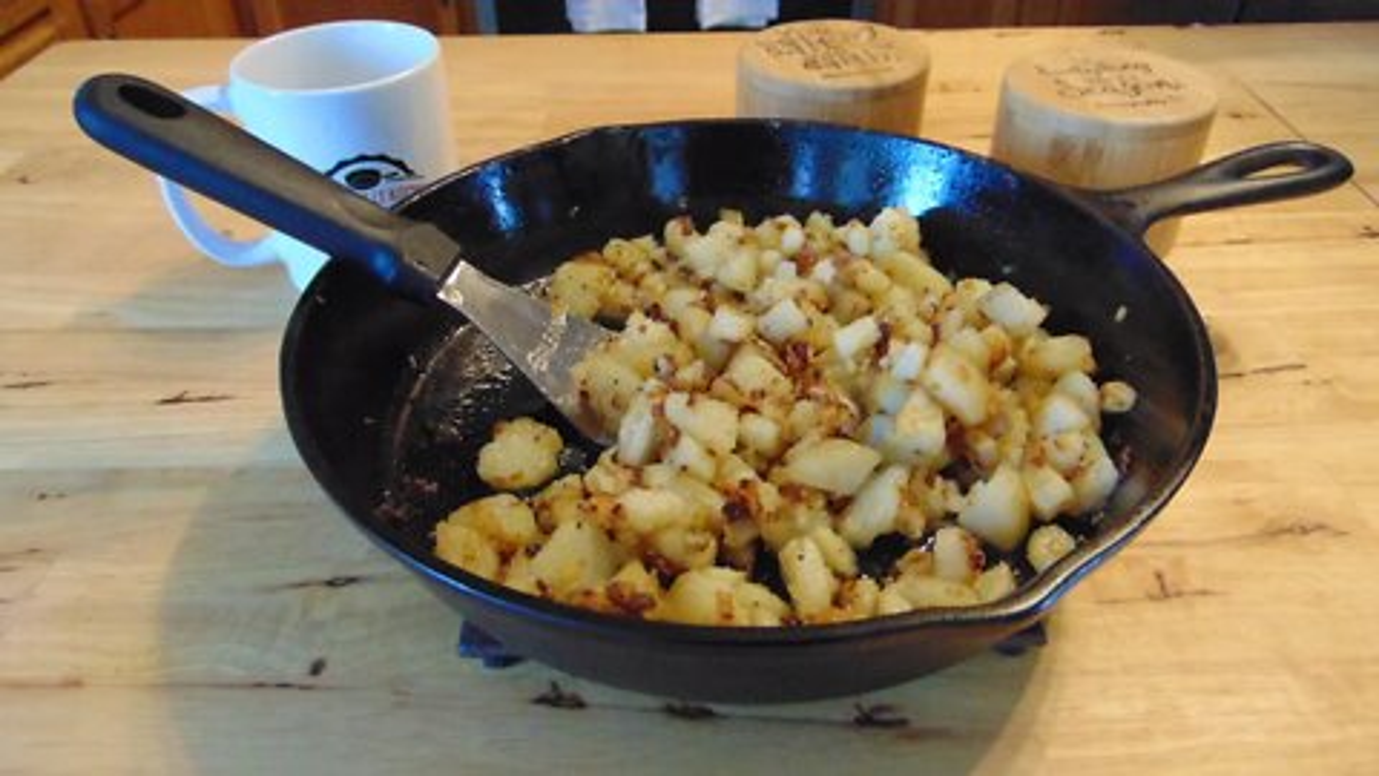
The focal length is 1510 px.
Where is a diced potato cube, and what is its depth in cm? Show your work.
Pixel: (831, 464)
Endpoints: (785, 464), (880, 461)
Size in the image = sqrt((880 - 785)^2 + (464 - 461)^2) = 95 px
Actual size: about 3.0 cm
Depth = focal length * actual size / size in the image = 1510 * 3.0 / 95 = 47.7 cm
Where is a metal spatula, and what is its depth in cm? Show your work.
Pixel: (334, 225)
Endpoints: (81, 87), (604, 438)
Size in the image = sqrt((604 - 81)^2 + (438 - 87)^2) = 630 px
Actual size: about 20.1 cm
Depth = focal length * actual size / size in the image = 1510 * 20.1 / 630 = 48.2 cm
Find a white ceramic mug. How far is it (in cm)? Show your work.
Pixel: (331, 122)
Endpoints: (182, 231), (438, 44)
Size in the image = sqrt((438 - 182)^2 + (231 - 44)^2) = 317 px
Actual size: about 12.2 cm
Depth = focal length * actual size / size in the image = 1510 * 12.2 / 317 = 58.1 cm
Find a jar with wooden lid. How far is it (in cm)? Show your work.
Pixel: (1104, 119)
Endpoints: (998, 110), (1208, 133)
Size in the image = sqrt((1208 - 998)^2 + (133 - 110)^2) = 211 px
Actual size: about 8.7 cm
Depth = focal length * actual size / size in the image = 1510 * 8.7 / 211 = 62.3 cm
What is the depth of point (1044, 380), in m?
0.529
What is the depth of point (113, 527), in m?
0.508
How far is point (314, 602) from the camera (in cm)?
48.0
